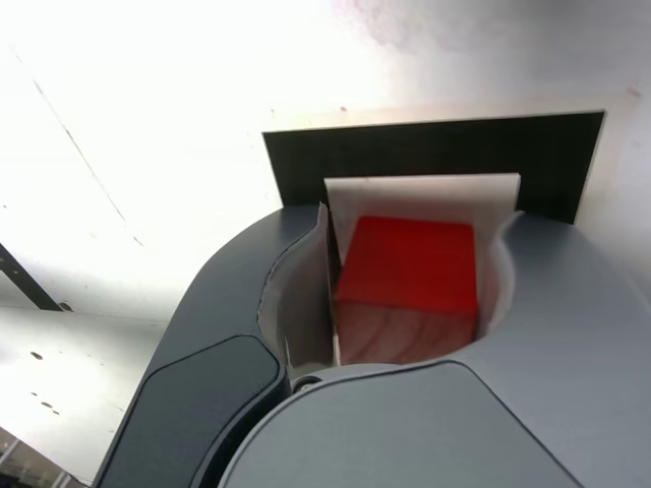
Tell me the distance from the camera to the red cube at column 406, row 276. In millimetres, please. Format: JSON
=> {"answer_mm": 119}
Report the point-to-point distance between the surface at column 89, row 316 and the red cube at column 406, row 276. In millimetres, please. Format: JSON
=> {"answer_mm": 213}
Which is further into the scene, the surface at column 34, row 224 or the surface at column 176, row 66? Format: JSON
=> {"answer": "surface at column 34, row 224"}
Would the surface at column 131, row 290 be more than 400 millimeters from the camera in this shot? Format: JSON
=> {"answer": false}
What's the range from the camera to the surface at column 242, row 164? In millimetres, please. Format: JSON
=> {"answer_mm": 141}
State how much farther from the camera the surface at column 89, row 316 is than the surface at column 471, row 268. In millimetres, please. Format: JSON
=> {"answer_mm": 124}
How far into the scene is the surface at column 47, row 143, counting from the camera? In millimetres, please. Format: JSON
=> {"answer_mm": 155}
